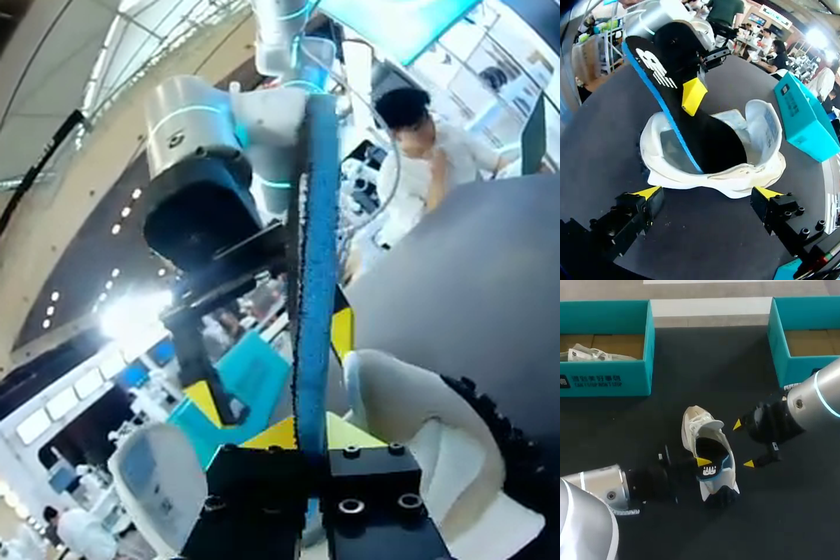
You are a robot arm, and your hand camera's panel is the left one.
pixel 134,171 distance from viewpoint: 18.9 feet
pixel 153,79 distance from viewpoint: 16.4 feet
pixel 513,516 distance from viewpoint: 0.3 feet
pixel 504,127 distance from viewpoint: 8.1 feet
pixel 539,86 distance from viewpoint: 3.3 feet
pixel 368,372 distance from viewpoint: 0.4 feet
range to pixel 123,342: 18.7 feet
